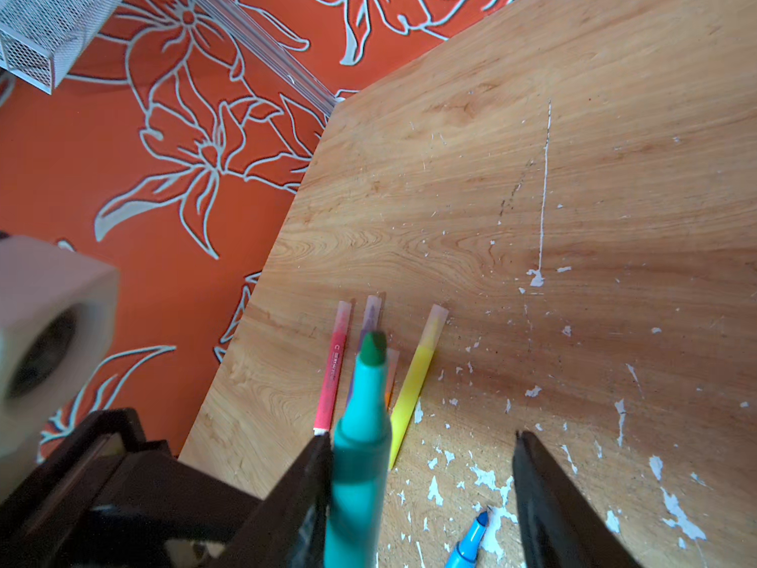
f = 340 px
the blue pen at <466, 548> height off gripper centerline, wrist view (m) = down: 0.15
fingertip proximity the yellow pen at <410, 393> or the pink pen at <332, 370> = yellow pen
fingertip plane to the blue pen at <466, 548> (m) = 0.05
the blue pen at <466, 548> left/right of gripper = right
